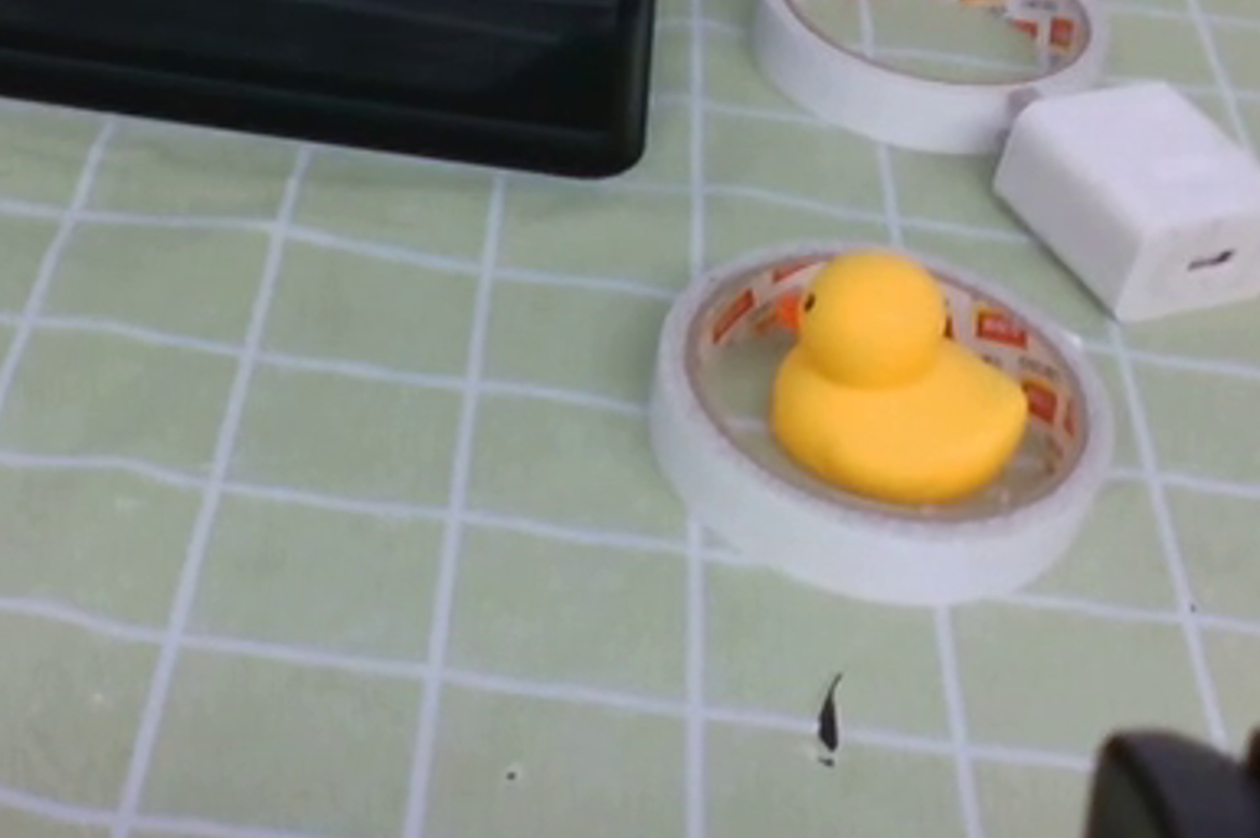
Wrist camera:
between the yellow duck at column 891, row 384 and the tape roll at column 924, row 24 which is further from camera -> tape roll
